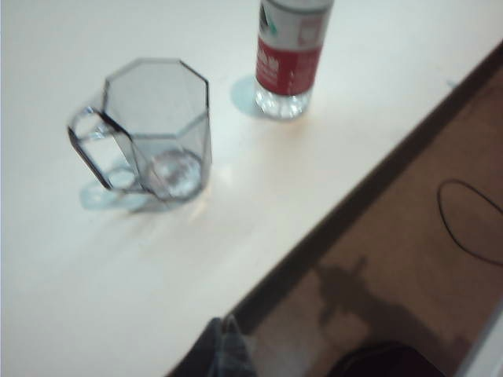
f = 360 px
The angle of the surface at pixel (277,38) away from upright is 4°.
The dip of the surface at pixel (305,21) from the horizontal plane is 84°.
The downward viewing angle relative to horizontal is 59°.
